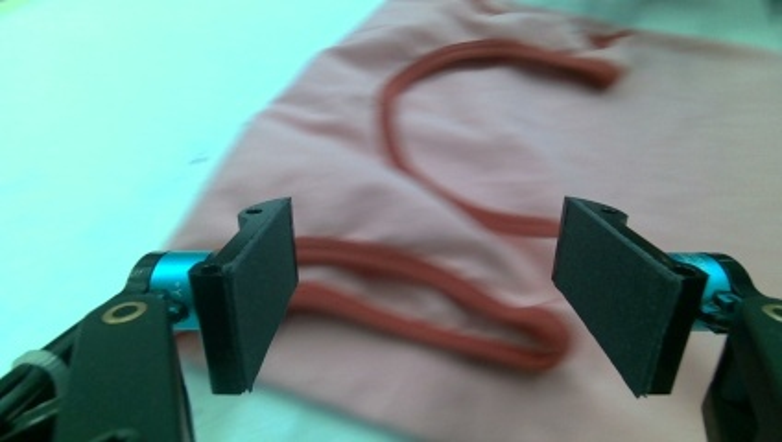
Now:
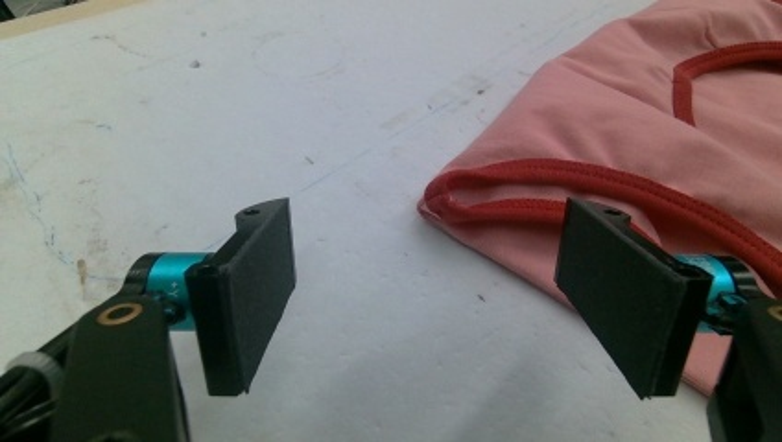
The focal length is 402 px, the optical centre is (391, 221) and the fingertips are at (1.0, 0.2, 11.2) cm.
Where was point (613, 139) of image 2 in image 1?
[296, 203]
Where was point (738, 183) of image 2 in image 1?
[405, 216]
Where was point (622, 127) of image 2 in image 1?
[306, 187]
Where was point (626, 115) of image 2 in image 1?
[311, 171]
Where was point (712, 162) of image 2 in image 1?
[383, 202]
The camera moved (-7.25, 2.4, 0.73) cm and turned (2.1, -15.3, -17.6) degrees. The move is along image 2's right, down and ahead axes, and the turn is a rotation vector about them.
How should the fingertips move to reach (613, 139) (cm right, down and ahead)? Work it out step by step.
Match in image 1: (296, 203)
Lens distortion: small
Without the rotation = (296, 203) rotated by (-2.1, 15.3, 17.6) degrees = (411, 207)
Parallax in x = 411 − 613 = -202 px
Pixels from centre = 411 − 391 = 20 px
Depth = (focal length × move right − pixels from centre × move ahead) / parallax = (402 × (-7.25) − 20 × 0.73) / (-202) = (-2914.5 − 14.6) / (-202) = -2929.1 / (-202) = 14.5 cm
Right of the camera = (x − centre x) × depth / focal length = (613 − 391) × 14.5 / 402 = 8.0 cm
Down from the camera = (y − centre y) × depth / focal length = (139 − 221) × 14.5 / 402 = -3.0 cm
From the fingertips = (right, down, depth) − fingertips = (8.0, -3.0, 14.5) − (1.0, 0.2, 11.2) = (7.0, -3.2, 3.3) cm
Between the fingers? no
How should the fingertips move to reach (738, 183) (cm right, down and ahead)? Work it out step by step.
Match in image 1: (405, 216)
Lens distortion: small
Without the rotation = (405, 216) rotated by (-2.1, 15.3, 17.6) degrees = (513, 252)
Parallax in x = 513 − 738 = -225 px
Pixels from centre = 513 − 391 = 122 px
Depth = (focal length × move right − pixels from centre × move ahead) / parallax = (402 × (-7.25) − 122 × 0.73) / (-225) = (-2914.5 − 89.06) / (-225) = -3003.56 / (-225) = 13.3 cm
Right of the camera = (x − centre x) × depth / focal length = (738 − 391) × 13.3 / 402 = 11.5 cm
Down from the camera = (y − centre y) × depth / focal length = (183 − 221) × 13.3 / 402 = -1.3 cm
From the fingertips = (right, down, depth) − fingertips = (11.5, -1.3, 13.3) − (1.0, 0.2, 11.2) = (10.5, -1.5, 2.1) cm
Between the fingers? no
